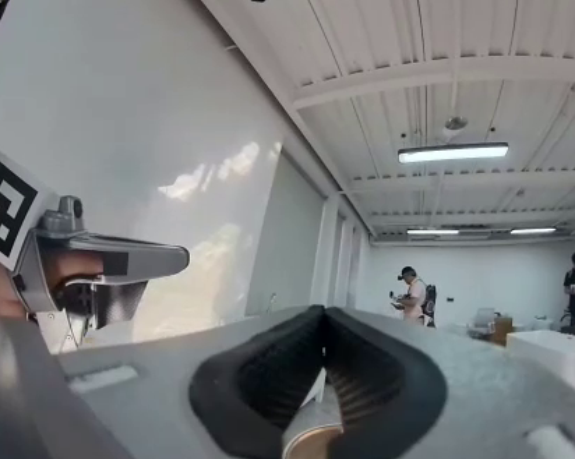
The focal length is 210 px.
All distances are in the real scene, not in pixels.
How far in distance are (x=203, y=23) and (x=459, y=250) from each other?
6385 millimetres

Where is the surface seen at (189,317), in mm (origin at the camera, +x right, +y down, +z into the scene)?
(-652, 582, 1326)

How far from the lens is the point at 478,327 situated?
11.535 ft

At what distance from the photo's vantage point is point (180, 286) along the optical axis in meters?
1.28

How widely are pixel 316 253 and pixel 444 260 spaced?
12.412 ft

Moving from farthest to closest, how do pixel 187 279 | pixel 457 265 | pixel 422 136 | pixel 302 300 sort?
pixel 457 265 → pixel 302 300 → pixel 422 136 → pixel 187 279

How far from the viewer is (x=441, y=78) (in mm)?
1120

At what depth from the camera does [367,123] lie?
2096 mm

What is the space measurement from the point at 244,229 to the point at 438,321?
5.51 metres

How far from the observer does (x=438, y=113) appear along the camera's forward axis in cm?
164.8

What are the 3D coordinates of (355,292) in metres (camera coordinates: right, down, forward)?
(1.490, 1.443, 4.534)

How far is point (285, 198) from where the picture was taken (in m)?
2.49

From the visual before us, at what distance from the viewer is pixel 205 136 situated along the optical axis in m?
1.37

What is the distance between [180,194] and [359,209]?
3.68 metres

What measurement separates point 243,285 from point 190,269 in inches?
20.43

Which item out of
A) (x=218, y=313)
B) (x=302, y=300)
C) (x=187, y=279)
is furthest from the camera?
(x=302, y=300)

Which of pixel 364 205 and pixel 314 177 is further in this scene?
pixel 364 205

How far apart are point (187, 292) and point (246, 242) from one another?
24.26 inches

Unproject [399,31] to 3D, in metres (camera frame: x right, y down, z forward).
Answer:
(0.807, -1.495, 1.036)

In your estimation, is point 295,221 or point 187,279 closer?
point 187,279

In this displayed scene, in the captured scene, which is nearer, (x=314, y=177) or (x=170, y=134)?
(x=170, y=134)

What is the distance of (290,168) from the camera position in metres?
2.57

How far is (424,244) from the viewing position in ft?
15.74
